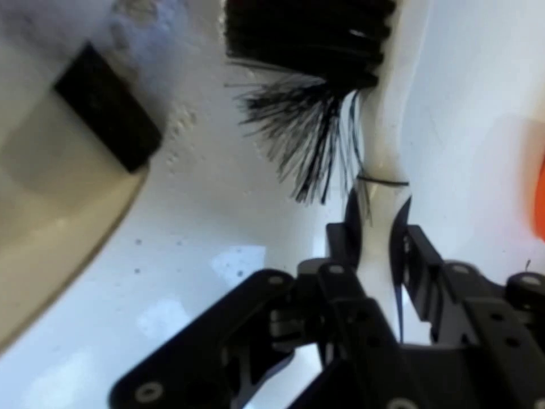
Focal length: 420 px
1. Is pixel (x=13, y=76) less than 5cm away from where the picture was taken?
no
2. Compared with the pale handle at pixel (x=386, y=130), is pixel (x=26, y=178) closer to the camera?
yes
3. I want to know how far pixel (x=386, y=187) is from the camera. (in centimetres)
14.8cm
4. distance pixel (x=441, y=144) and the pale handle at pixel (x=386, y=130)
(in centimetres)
10.0cm
